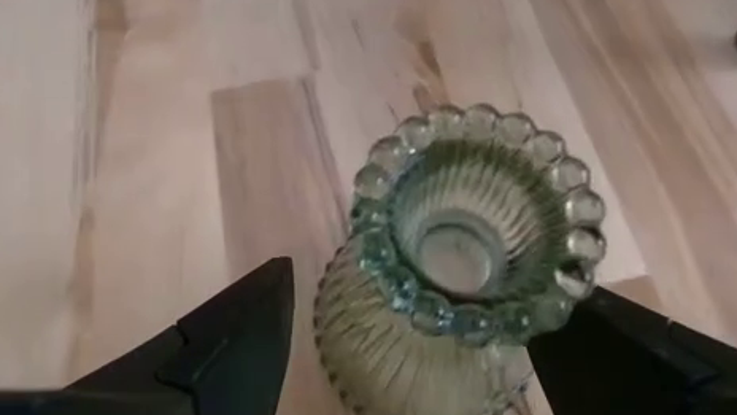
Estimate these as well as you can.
From where the picture was taken, the spot at pixel x=259, y=2 is about 21 cm away.
From the spot at pixel x=131, y=40 to the spot at pixel x=699, y=350 it is 22 cm.
The estimated depth of the spot at pixel x=421, y=239 from the camera is 9 cm.
The distance from the camera to the spot at pixel x=316, y=382 is 16 cm.
The camera's distance to the spot at pixel x=367, y=108 comes out to 19 cm.
